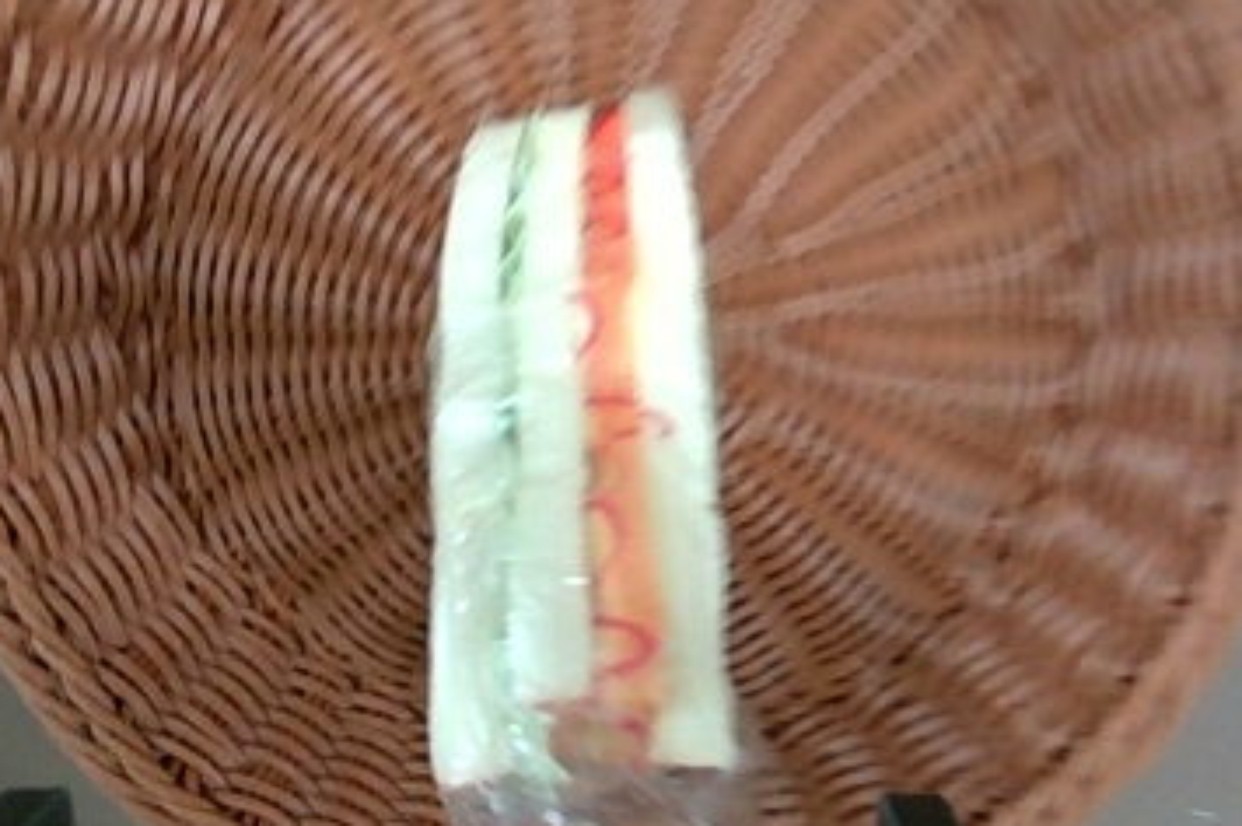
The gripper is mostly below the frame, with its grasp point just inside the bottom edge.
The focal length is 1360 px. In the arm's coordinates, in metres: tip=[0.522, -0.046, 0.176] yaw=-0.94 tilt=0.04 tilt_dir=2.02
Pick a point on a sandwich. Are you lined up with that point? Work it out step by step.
Sandwich: at (579, 484)
Spot straight below the gripper: (522, 655)
Offset right in the image ~ 0.009 m
Offset up in the image ~ 0.024 m
Image right, in the arm's axes = (cos(yaw), sin(yaw)) = (cos(-0.94), sin(-0.94)) = (0.590, -0.808)
Image up, in the arm's axes = (-sin(yaw), cos(yaw)) = (0.808, 0.590)
Move = offset right * image right + offset up * image up = 0.009 * (0.590, -0.808) + 0.024 * (0.808, 0.590) = (0.025, 0.007) m
Goal = tip + move = (0.522, -0.046) + (0.025, 0.007) = (0.547, -0.039) m
Distance to move = sqrt(0.025**2 + 0.007**2) = 0.026 m
Lined up (within 0.02 m)? 0.026 >= 0.02, so no
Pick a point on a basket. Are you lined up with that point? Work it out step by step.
Basket: at (162, 47)
Spot straight below the gripper: (522, 655)
Offset right in the image ~ -0.085 m
Offset up in the image ~ 0.103 m
Image right, in the arm's axes = (cos(yaw), sin(yaw)) = (cos(-0.94), sin(-0.94)) = (0.590, -0.808)
Image up, in the arm's axes = (-sin(yaw), cos(yaw)) = (0.808, 0.590)
Move = offset right * image right + offset up * image up = -0.085 * (0.590, -0.808) + 0.103 * (0.808, 0.590) = (0.033, 0.129) m
Goal = tip + move = (0.522, -0.046) + (0.033, 0.129) = (0.555, 0.083) m
Distance to move = sqrt(0.033**2 + 0.129**2) = 0.133 m
Lined up (within 0.02 m)? 0.133 >= 0.02, so no
